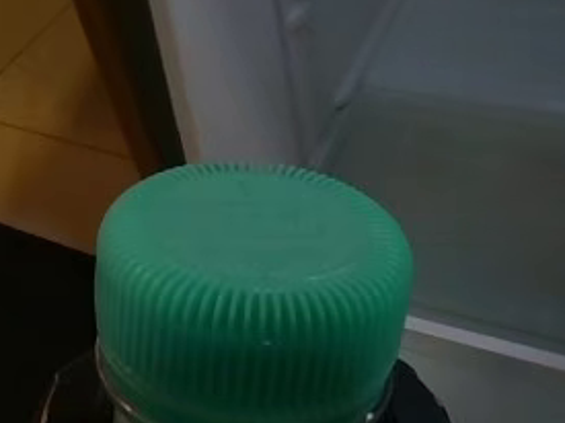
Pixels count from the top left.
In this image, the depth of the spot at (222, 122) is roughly 53.2cm.
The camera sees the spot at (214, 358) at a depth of 6.8cm.
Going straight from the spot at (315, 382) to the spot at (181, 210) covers 1.8cm.
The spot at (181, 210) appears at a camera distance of 7.1cm.
